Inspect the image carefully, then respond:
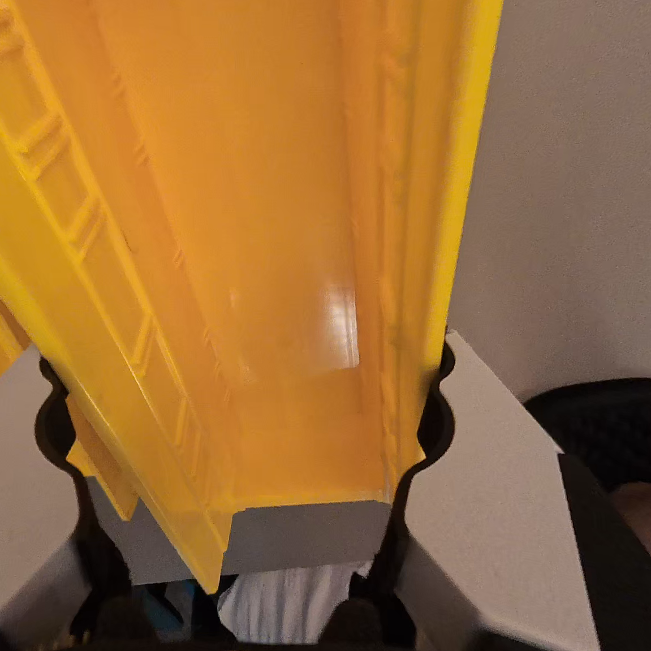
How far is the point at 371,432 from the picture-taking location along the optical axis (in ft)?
0.821

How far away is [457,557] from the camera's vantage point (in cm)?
6.8

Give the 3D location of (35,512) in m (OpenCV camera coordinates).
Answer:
(-0.047, 0.030, 0.064)

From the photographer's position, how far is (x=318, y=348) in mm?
254

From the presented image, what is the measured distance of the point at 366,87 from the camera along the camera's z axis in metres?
0.150

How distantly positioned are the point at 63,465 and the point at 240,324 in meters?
0.167

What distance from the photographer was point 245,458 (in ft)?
0.854

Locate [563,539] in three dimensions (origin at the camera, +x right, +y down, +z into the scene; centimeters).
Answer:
(3.5, 3.3, 7.4)

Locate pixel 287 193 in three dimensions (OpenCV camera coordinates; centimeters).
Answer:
(-1.9, -5.6, 20.4)

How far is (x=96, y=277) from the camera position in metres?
0.128

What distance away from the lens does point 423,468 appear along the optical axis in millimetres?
86

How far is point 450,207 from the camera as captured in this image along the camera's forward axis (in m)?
0.107

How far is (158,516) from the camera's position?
15.5 centimetres

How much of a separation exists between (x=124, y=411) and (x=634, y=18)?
0.937 feet
